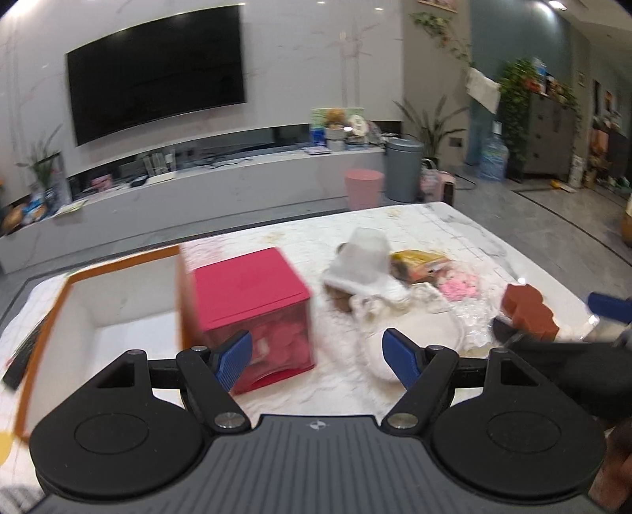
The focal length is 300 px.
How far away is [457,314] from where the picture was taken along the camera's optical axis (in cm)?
34.6

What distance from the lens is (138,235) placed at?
1.627 m

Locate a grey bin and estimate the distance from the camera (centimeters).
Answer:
[405, 168], 171.0 centimeters

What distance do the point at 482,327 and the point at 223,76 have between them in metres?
1.794

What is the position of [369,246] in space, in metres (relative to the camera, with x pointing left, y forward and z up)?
(-0.083, 0.461, 0.028)

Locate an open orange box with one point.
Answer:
(47,329)

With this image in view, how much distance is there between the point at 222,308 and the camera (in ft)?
0.899

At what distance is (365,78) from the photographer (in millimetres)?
1754

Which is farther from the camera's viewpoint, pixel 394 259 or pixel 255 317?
pixel 394 259

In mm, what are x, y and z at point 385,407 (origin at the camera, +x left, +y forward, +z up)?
(-76, 295, -158)

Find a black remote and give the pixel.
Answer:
(24, 356)

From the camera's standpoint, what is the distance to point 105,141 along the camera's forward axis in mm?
1448

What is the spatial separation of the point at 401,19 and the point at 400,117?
811 millimetres

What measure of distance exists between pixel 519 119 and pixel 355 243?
8.775ft

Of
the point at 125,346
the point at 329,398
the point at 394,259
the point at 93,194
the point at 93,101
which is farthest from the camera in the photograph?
the point at 93,194

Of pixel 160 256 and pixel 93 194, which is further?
pixel 93 194

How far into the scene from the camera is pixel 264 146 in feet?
6.061

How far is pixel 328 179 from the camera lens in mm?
1827

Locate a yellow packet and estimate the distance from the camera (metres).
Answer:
[419, 259], 0.447 metres

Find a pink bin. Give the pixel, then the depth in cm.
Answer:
[363,186], 154.5 cm

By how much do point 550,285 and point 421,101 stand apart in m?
2.020

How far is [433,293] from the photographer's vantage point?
0.377m
